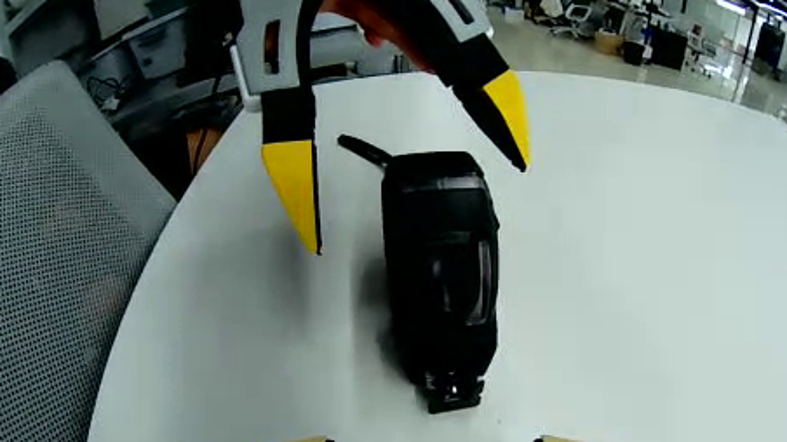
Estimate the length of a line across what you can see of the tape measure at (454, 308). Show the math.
Real span: about 10.4 cm
Edge pixels: (411, 154), (479, 394)
Apparent span = sqrt((479 - 411)^2 + (394 - 154)^2) = 249 px
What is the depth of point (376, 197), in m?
0.271
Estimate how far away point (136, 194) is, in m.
0.257
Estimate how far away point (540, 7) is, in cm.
426.3
